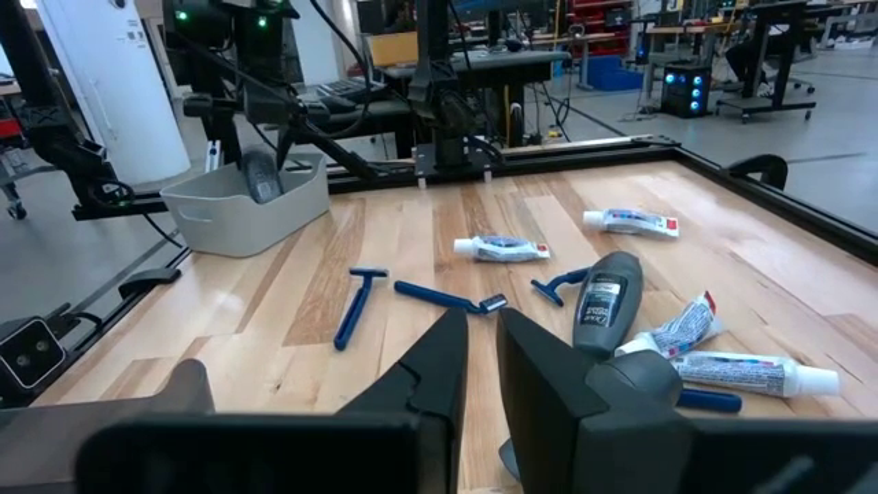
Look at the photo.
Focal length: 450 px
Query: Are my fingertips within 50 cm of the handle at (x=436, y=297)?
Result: yep
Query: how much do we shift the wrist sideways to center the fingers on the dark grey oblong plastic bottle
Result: 11.4 cm to the right
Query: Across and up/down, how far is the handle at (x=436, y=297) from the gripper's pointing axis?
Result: 1.4 cm to the left and 13.4 cm down
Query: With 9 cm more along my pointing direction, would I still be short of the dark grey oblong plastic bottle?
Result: yep
